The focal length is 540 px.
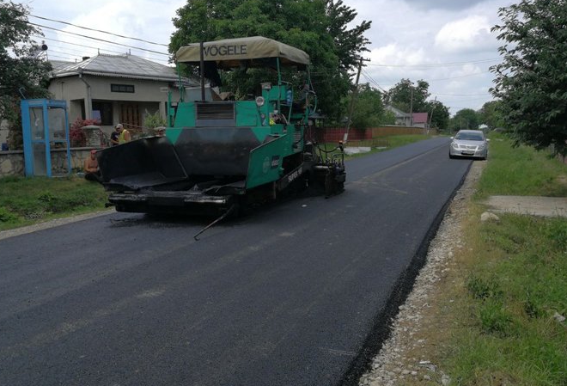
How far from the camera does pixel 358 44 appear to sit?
3687 centimetres

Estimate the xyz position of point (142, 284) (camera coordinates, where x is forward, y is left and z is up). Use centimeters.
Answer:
(582, 150, -97)

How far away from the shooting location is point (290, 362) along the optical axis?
13.2 feet

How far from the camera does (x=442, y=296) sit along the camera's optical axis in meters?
5.51

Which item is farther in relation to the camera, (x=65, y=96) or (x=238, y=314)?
(x=65, y=96)

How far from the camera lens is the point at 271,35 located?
77.0ft

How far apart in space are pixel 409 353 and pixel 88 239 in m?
5.49

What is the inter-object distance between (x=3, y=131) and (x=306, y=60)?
17732mm

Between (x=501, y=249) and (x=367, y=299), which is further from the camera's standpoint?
(x=501, y=249)

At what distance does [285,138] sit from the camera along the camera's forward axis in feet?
32.8

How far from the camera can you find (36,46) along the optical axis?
1758 centimetres

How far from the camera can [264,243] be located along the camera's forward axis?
7.67 m

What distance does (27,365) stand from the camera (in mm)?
3980

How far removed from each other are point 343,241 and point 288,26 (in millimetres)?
19055

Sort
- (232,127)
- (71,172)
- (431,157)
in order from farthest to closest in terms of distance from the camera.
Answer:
(431,157) → (71,172) → (232,127)

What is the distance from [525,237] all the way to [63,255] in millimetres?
6322

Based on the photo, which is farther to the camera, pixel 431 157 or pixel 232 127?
pixel 431 157

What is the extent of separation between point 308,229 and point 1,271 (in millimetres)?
4368

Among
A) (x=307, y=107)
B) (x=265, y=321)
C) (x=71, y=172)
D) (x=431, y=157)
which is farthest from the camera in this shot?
(x=431, y=157)

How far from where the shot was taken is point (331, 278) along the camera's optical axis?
19.8ft

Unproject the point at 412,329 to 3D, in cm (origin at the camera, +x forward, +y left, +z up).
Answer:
(472, -114, -120)

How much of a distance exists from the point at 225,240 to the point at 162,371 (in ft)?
13.3

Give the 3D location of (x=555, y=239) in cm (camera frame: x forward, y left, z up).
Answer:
(722, -371, -63)
